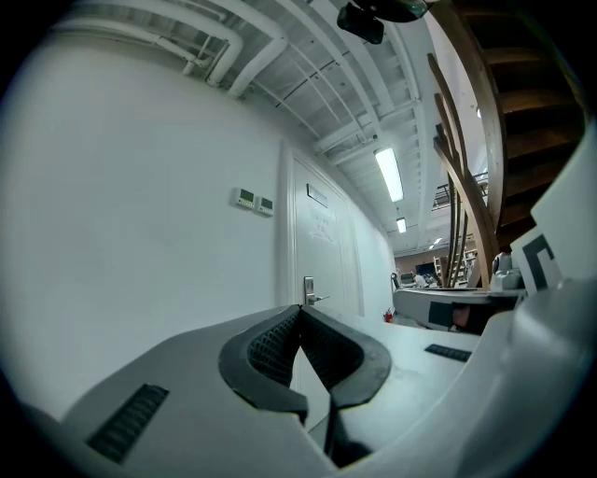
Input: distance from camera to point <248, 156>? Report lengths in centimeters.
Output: Somewhere near 67.9 centimeters.
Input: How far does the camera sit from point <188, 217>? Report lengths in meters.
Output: Point <188, 217> sits about 0.417 meters away.
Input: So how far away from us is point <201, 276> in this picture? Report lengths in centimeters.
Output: Around 41.2 centimeters.
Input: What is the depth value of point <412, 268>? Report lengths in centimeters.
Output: Around 516.0 centimeters.
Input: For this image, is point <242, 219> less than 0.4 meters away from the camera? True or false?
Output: false
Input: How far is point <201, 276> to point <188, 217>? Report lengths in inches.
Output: My estimate is 8.3 inches.
